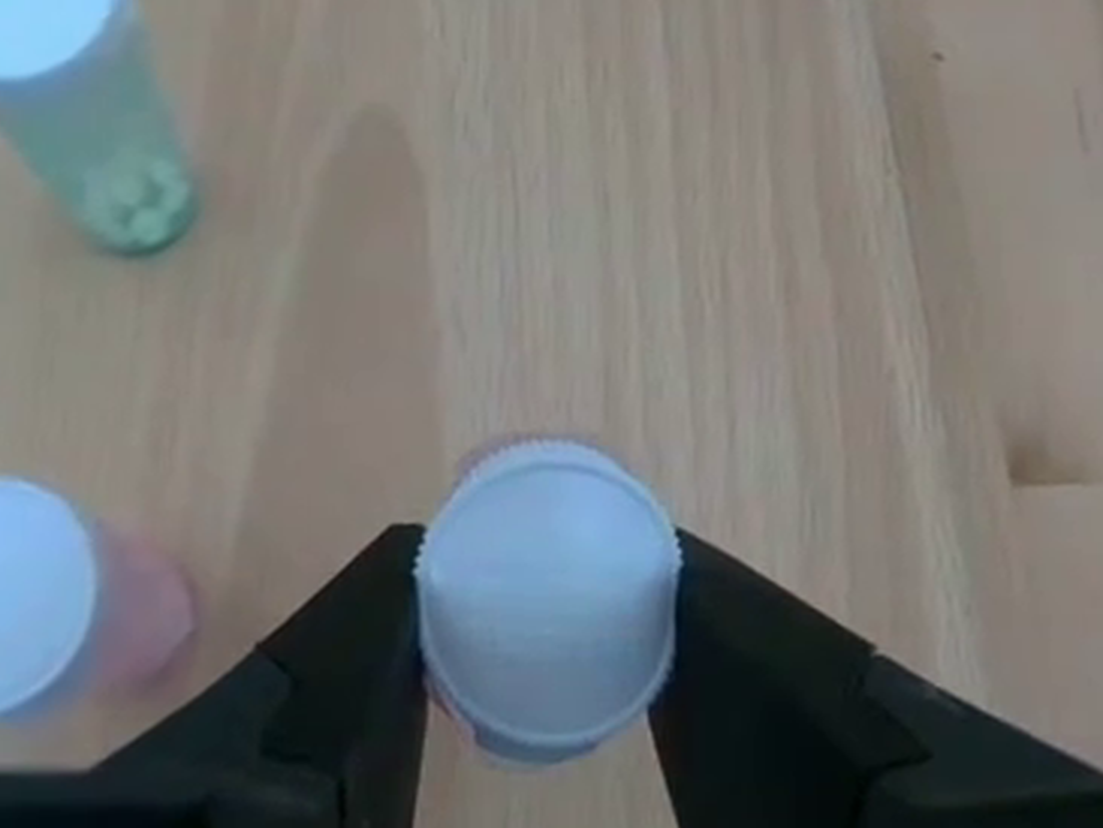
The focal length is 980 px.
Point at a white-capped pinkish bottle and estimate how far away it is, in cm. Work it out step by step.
Pixel: (543, 606)
Opposite edges: (548, 441), (548, 763)
Size in pixels = 763 − 441 = 322 px
Physical size ≈ 3.0 cm
Distance from the camera = focal length × physical size ÷ size in pixels = 980 × 3.0 ÷ 322 = 9.1 cm
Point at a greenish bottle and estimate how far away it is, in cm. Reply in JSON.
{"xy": [52, 55], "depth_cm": 12.2}
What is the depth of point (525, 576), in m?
0.090
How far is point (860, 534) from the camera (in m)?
0.175
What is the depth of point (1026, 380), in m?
0.230
